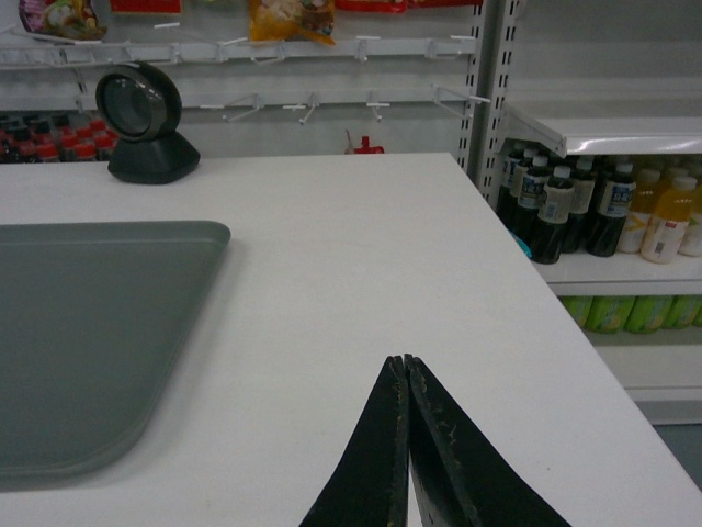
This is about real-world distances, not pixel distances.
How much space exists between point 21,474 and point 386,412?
210 millimetres

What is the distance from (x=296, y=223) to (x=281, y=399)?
23.9cm

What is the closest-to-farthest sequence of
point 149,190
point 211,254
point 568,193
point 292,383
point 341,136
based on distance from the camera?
point 292,383
point 211,254
point 149,190
point 568,193
point 341,136

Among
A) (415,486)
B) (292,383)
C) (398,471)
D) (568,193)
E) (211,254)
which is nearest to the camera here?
(398,471)

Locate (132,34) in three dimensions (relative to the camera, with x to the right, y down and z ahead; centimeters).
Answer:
(-49.0, -51.2, 94.2)

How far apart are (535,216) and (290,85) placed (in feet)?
2.083

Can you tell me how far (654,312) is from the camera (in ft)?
3.609

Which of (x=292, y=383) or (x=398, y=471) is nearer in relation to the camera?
(x=398, y=471)

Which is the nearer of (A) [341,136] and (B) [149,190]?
(B) [149,190]

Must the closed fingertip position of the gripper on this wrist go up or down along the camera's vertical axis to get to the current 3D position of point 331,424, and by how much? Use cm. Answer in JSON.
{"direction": "down", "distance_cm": 5.9}

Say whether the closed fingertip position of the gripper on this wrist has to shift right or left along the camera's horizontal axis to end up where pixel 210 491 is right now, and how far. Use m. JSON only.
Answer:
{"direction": "left", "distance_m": 0.078}

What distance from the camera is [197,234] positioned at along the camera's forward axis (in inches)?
16.06

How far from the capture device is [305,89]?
1.029m

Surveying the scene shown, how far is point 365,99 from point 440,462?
3.480ft

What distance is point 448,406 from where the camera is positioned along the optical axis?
0.269ft

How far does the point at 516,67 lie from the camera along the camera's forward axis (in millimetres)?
1009

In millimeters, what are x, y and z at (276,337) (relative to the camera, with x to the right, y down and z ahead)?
(-56, 45, 299)

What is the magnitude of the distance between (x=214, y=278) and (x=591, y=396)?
28.0cm

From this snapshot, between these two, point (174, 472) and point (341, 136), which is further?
point (341, 136)

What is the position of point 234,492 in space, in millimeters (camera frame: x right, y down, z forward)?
(-58, 103, 202)

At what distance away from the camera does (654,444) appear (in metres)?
0.224

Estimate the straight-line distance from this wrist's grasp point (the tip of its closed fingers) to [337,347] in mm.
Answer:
192

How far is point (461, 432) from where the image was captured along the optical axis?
75 mm

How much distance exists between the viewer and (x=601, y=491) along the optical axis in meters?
0.201

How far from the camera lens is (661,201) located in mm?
912

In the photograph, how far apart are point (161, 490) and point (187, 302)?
152 mm

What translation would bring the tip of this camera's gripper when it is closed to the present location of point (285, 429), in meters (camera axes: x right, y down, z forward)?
(-0.048, 0.061, 0.131)
